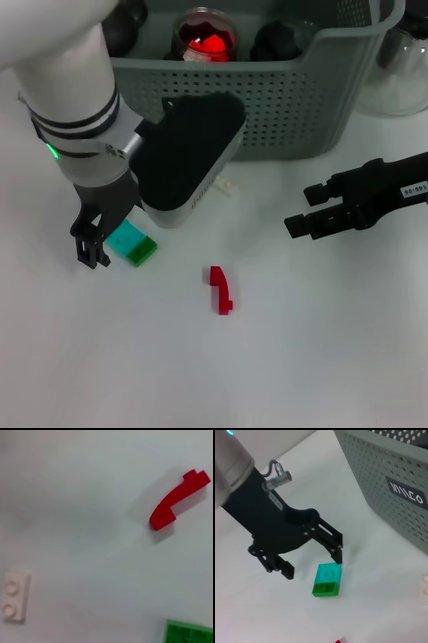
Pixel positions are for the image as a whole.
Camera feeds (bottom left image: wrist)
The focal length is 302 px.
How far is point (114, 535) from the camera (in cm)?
21.0
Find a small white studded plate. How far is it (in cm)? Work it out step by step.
Location: (15, 596)
Opposite edges: (2, 596), (27, 599)
Size in the image = √((27 − 2)² + (599 − 596)²) = 25 px
True size ≈ 1.7 cm
Distance from the camera = focal length × true size / size in the image = 302 × 1.7 / 25 = 20.5 cm
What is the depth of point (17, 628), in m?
0.22
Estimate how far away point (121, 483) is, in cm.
21.0
